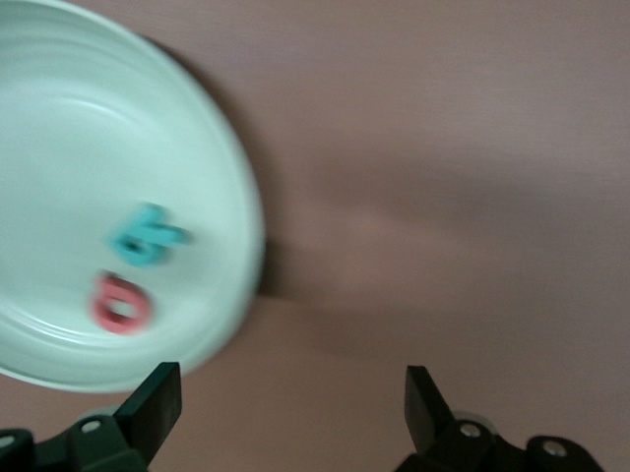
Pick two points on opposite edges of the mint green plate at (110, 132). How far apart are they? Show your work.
True size ≈ 18.0 cm
Edge pixels: (131, 33), (131, 386)
Apparent size = 386 − 33 = 353 px
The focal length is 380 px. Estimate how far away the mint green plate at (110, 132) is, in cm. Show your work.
Depth = focal length × true size ÷ apparent size = 380 × 18.0 ÷ 353 = 19.4 cm
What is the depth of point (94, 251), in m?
0.211
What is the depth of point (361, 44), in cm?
18.2
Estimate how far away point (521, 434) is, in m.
0.264
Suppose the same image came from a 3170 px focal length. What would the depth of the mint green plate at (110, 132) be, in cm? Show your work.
Depth = focal length × true size ÷ apparent size = 3170 × 18.0 ÷ 353 = 161.6 cm
